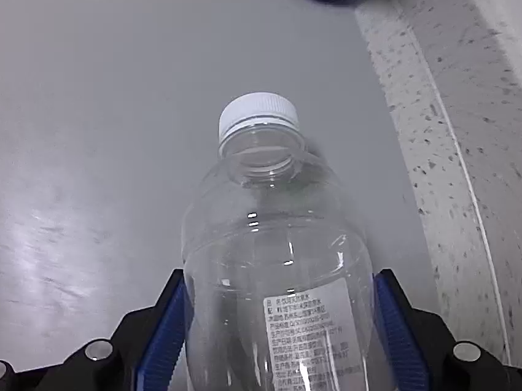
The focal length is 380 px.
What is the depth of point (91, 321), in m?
0.133
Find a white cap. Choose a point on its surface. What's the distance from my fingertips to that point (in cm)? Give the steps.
Where the fingertips would meet: pixel (282, 290), depth ~ 12.9 cm
White cap: pixel (259, 113), depth ~ 13.6 cm
Ahead = object depth - fingertip depth = 13.6 - 12.9 = 0.7 cm
Right of the fingertips ~ -0.8 cm
Down from the fingertips ~ -6.3 cm
Distance = sqrt(ahead**2 + right**2 + down**2) = sqrt(0.7**2 + (-0.8)**2 + (-6.3)**2) = 6.4 cm
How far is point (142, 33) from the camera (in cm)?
18.5
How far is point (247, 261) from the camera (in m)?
0.108
